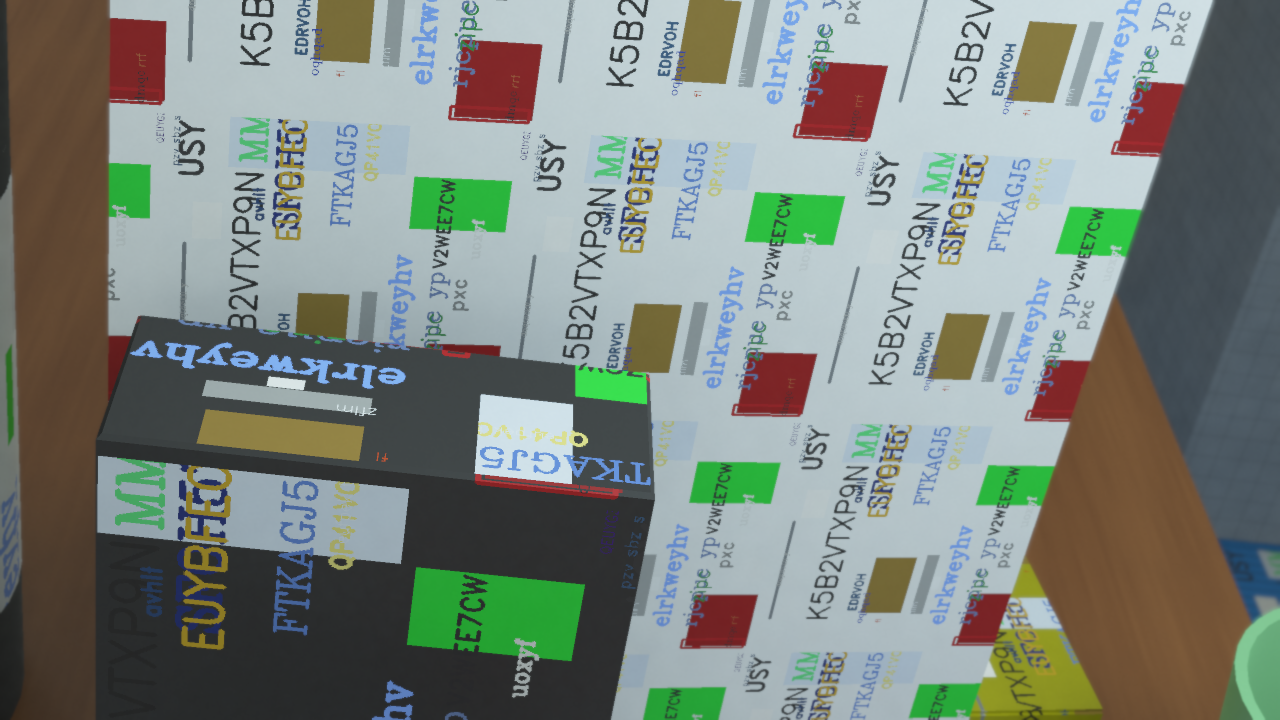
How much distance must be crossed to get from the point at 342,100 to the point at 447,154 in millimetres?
21

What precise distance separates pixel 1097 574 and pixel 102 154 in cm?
40.1

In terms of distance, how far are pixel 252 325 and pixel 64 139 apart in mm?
439

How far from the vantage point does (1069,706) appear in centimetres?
55.4

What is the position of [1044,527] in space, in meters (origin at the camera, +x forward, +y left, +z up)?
(0.658, -0.134, -0.055)

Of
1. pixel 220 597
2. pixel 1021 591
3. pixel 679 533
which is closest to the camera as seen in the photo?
pixel 220 597

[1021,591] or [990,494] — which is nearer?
[990,494]

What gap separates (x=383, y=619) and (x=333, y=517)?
2.3cm

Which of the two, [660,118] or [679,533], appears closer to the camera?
[660,118]

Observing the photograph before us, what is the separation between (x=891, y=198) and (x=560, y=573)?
0.098 meters

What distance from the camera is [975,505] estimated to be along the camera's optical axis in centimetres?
42.2

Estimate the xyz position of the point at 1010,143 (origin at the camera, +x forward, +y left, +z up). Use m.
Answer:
(0.370, -0.069, 0.040)

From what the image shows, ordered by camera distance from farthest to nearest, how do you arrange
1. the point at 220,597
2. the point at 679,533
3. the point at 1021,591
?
the point at 1021,591 > the point at 679,533 > the point at 220,597

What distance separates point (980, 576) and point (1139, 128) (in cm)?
11.1

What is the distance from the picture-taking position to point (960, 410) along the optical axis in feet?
1.331

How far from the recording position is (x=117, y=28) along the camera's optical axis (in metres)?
0.326

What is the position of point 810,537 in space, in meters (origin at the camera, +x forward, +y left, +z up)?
(0.419, -0.036, -0.037)

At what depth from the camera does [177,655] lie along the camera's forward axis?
0.342 metres

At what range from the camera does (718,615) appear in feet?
1.400

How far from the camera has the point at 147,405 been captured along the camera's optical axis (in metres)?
0.324

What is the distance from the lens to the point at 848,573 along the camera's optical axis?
1.399 feet

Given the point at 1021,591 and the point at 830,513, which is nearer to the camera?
the point at 830,513

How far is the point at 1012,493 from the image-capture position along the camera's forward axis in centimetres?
42.1
